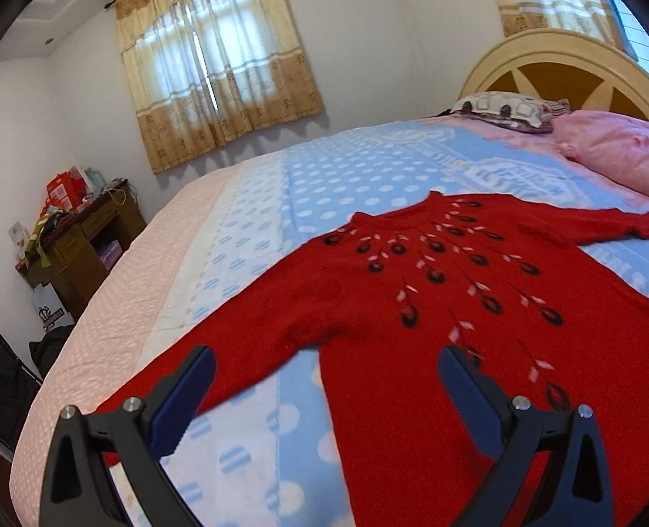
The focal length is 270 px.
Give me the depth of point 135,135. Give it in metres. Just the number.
1.656
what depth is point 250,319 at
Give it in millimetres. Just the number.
305
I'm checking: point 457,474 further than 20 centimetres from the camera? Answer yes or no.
no
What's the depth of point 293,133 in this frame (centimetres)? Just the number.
195.7
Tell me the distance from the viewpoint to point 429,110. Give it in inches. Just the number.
75.3
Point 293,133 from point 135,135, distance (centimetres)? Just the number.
138.6
